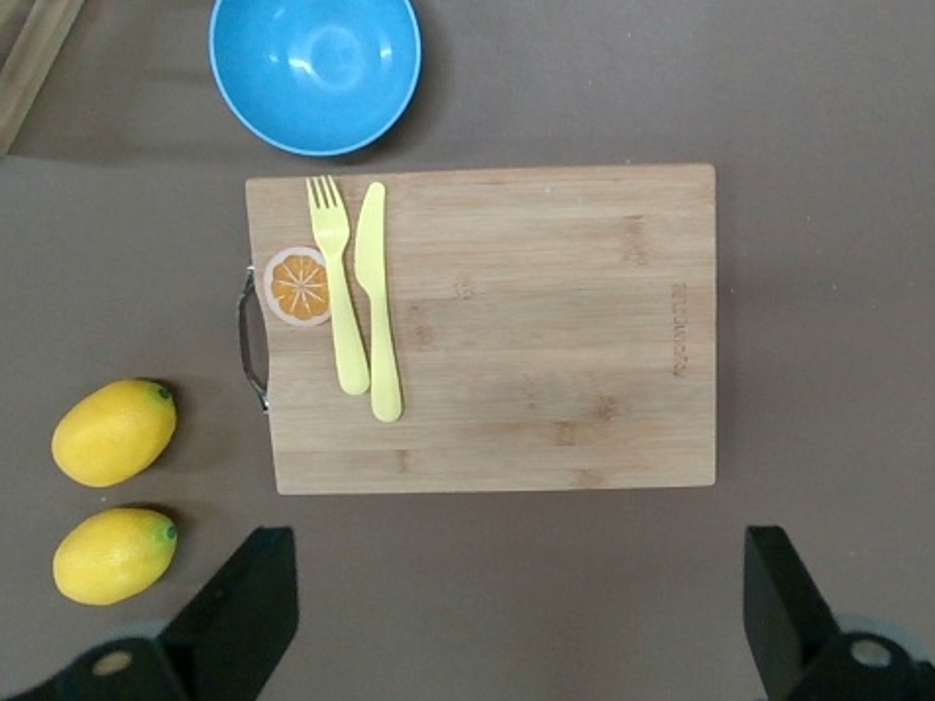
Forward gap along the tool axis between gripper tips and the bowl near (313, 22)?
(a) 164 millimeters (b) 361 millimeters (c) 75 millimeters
b
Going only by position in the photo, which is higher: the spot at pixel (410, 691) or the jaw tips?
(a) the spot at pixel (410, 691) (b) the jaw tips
b
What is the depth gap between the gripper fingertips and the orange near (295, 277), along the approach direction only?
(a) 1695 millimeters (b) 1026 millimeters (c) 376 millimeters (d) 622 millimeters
c
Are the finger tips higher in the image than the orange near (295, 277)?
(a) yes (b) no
b
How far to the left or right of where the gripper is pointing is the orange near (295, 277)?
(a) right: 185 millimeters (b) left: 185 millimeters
b
